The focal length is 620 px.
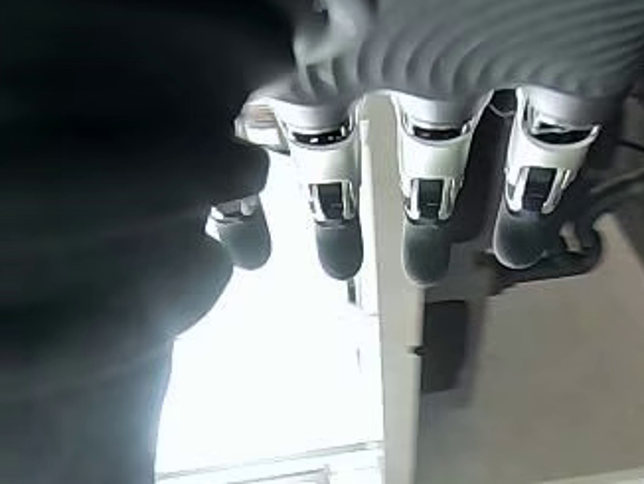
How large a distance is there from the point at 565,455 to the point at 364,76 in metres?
1.07

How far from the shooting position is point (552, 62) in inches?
3.47

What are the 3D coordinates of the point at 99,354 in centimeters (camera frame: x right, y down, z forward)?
(-2.2, 1.1, 6.2)

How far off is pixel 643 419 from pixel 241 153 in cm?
116.5

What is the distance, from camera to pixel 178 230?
0.07m

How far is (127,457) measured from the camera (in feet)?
0.21

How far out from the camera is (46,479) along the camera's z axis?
59mm

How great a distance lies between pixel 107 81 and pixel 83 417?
0.03 meters

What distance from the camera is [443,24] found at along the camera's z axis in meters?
0.08

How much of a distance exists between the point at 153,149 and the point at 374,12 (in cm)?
2.9

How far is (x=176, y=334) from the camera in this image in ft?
0.23

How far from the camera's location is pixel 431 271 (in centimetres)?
19.2

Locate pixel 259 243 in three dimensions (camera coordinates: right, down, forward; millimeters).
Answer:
(-18, 1, 182)

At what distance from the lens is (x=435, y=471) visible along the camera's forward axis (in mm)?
989

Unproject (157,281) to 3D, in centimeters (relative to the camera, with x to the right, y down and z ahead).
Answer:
(-1.7, 0.4, 6.5)

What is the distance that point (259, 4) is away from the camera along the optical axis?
5.8 centimetres

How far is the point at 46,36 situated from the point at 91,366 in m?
0.03
